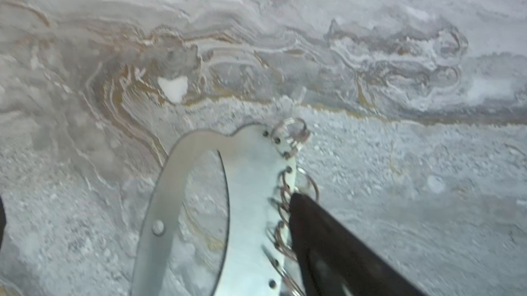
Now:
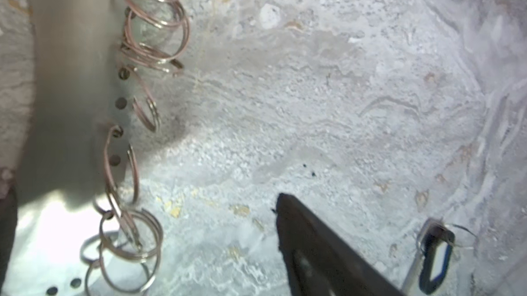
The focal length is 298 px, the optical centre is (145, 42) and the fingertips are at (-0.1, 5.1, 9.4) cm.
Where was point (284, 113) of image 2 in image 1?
[479, 263]
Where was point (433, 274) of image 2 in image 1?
out of view
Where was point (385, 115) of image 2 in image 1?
out of view
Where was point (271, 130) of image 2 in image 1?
[474, 278]
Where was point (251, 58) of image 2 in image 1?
[432, 214]
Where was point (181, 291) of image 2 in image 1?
out of view
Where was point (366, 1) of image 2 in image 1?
[518, 171]
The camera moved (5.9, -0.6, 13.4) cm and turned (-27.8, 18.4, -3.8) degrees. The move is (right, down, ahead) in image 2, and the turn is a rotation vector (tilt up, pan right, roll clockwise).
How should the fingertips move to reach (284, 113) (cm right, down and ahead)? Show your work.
Same point in image 1: (479, 263)
Lens distortion: small, but non-square pixels can throw off triangulation
Depth ≈ 13.6 cm
Right of the camera ≈ 6.4 cm
Down from the camera ≈ 3.0 cm
Offset = (right, down, depth) - fingertips = (6.4, 3.0, 13.6) - (-0.1, 5.1, 9.4) = (6.5, -2.1, 4.2) cm
If I closed now, would that point be between the fingertips? no
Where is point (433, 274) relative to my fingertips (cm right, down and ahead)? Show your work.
Same point in image 1: out of view, so can't triangulate
Depth ≈ 19.7 cm
Right of the camera ≈ 19.2 cm
Down from the camera ≈ 14.4 cm
Offset = (right, down, depth) - fingertips = (19.2, 14.4, 19.7) - (-0.1, 5.1, 9.4) = (19.3, 9.3, 10.3) cm
If I closed now, would that point be between the fingertips? no
